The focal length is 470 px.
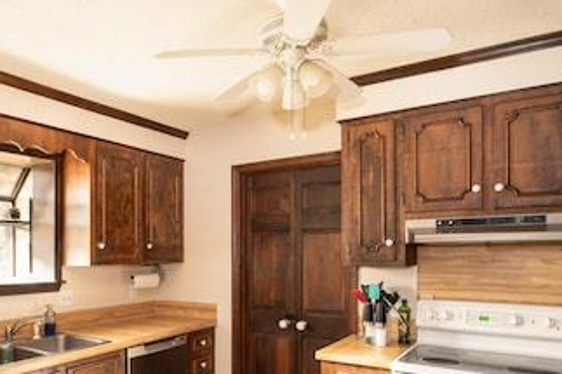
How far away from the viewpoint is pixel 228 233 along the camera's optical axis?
12.2 feet

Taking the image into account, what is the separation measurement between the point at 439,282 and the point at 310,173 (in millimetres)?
1154

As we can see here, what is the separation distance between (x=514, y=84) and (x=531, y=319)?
3.91 feet

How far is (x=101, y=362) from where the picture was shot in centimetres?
252

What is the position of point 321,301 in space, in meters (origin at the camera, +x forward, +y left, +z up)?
(3.38, -0.26, -0.83)

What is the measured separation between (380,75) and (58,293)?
97.7 inches

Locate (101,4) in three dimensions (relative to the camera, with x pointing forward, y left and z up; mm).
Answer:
(1932, 744, 736)

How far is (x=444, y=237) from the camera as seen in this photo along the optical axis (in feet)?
8.86

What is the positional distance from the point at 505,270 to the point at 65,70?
8.71 feet

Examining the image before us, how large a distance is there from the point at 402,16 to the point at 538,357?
1794 millimetres

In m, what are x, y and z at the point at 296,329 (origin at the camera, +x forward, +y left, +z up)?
(3.42, -0.10, -1.06)

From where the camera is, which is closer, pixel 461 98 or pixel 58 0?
pixel 58 0

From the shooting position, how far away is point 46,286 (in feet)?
9.52

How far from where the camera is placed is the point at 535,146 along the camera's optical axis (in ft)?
8.68

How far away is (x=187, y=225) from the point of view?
12.7 feet

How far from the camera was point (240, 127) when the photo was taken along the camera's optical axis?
3788 millimetres

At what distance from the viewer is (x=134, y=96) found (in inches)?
119

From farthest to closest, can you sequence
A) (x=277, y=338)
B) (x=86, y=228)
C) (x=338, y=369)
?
(x=277, y=338), (x=86, y=228), (x=338, y=369)

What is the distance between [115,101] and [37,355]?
1.71 meters

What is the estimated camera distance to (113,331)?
2997 mm

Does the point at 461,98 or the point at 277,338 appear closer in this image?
the point at 461,98

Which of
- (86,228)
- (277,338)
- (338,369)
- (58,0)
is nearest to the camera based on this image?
(58,0)
